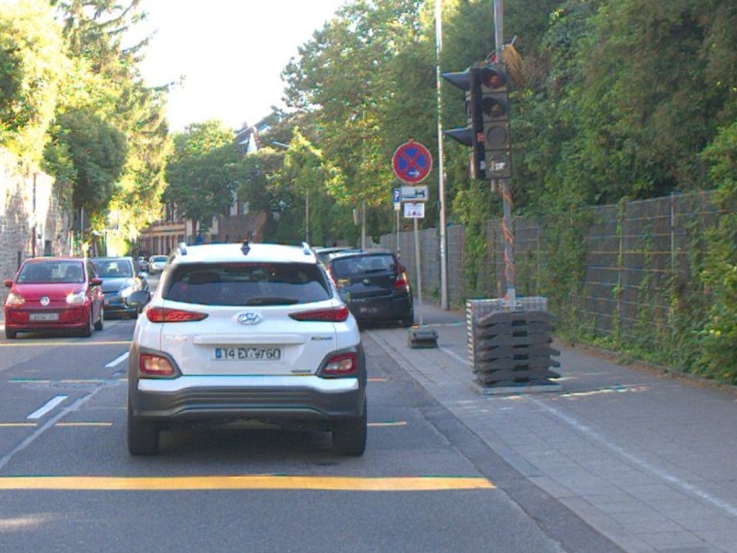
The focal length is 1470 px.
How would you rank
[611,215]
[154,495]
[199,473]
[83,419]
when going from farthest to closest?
[611,215], [83,419], [199,473], [154,495]

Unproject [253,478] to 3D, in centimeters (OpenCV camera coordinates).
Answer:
(-78, 131, 993)

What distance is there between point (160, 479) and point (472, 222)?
22148 mm

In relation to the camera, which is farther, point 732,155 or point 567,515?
point 732,155

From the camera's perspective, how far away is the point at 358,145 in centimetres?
7118

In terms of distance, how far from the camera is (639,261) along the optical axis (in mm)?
18817

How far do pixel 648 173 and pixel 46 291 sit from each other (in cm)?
1193

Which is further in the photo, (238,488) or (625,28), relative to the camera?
(625,28)

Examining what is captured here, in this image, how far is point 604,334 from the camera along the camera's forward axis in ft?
66.6

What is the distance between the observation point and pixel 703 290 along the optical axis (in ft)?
53.0

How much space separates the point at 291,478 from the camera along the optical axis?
32.6 ft

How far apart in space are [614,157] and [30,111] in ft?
76.3

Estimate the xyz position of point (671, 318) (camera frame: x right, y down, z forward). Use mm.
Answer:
(3444, 452, 17290)

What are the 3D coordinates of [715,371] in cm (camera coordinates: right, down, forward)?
(353, 92, 1553)

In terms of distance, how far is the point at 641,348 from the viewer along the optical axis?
18.2 m

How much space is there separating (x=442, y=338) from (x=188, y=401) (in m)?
14.1

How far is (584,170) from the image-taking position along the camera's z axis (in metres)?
21.8

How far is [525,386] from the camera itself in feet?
49.5

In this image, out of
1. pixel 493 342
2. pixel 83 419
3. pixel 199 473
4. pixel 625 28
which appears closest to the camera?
pixel 199 473

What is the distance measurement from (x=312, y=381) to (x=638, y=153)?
1079 cm

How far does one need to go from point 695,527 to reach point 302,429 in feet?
11.6

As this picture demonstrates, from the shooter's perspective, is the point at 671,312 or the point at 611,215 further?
the point at 611,215

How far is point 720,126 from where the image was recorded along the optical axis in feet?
55.9
